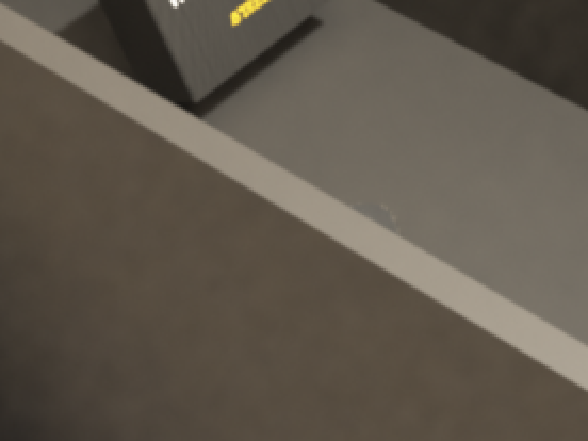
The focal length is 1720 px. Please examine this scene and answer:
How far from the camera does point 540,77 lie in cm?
69.4

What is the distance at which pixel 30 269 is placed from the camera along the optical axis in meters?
0.423

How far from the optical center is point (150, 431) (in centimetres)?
43.0

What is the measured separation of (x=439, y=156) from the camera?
667 mm

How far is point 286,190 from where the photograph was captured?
0.342m
